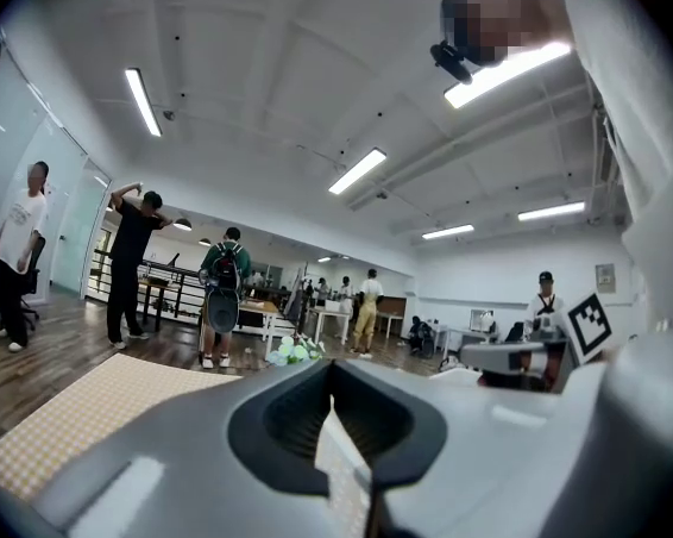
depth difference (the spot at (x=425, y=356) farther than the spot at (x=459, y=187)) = 74 cm
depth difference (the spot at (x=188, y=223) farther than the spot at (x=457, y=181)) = 87 cm
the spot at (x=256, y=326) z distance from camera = 333 cm
